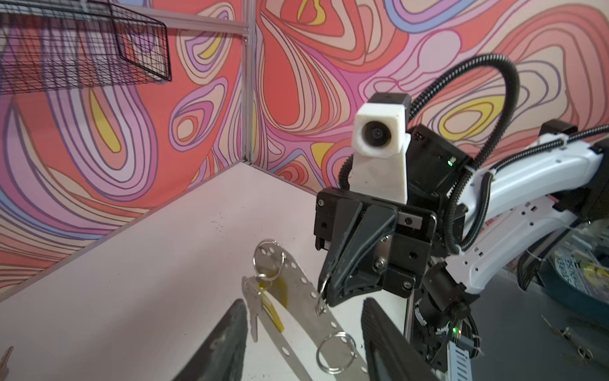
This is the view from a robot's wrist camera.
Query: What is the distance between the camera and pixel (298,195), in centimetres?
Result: It's about 82 centimetres away.
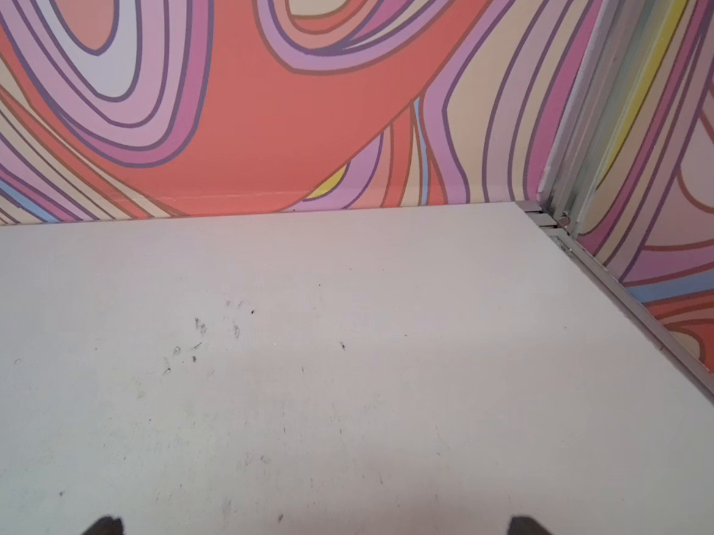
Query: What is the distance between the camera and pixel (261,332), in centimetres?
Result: It's about 28 centimetres away.
